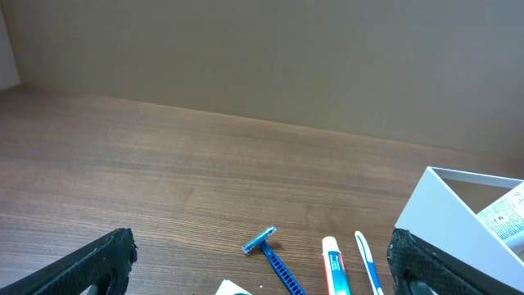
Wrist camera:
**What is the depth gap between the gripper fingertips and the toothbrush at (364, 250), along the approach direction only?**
Roughly 15.6cm ahead of the tips.

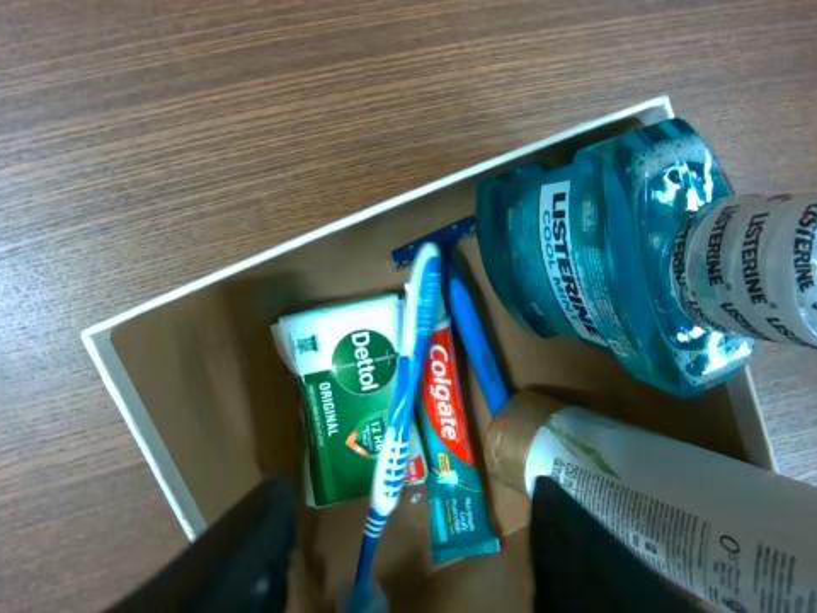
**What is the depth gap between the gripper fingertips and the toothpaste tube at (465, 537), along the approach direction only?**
Roughly 12.7cm ahead of the tips.

